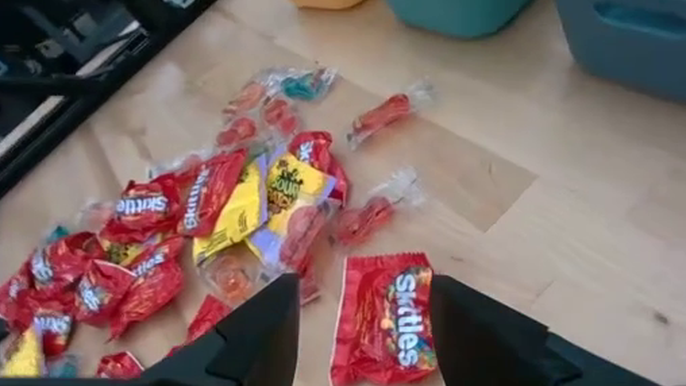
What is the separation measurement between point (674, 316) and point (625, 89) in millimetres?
145

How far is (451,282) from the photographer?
0.100 metres

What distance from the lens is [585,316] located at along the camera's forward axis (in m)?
0.215

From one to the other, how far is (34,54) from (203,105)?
256.0 cm

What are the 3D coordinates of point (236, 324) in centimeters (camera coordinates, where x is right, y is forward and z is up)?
(-1.8, 7.4, -2.3)

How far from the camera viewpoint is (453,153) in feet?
1.007

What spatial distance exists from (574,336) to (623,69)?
0.520 feet

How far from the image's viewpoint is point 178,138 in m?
0.473

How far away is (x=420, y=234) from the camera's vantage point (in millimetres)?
280

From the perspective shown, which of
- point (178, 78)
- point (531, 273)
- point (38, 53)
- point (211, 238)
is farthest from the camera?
point (38, 53)

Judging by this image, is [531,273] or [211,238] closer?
[531,273]

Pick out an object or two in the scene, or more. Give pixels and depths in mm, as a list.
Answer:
- red packet [385,321]: 242 mm

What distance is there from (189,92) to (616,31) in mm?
435

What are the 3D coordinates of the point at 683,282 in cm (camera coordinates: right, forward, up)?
(15.8, 20.6, -4.2)

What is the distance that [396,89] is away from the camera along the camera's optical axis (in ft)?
1.211

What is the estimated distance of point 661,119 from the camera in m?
0.258

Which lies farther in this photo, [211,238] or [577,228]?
[211,238]

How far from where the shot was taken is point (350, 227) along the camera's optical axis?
294 mm
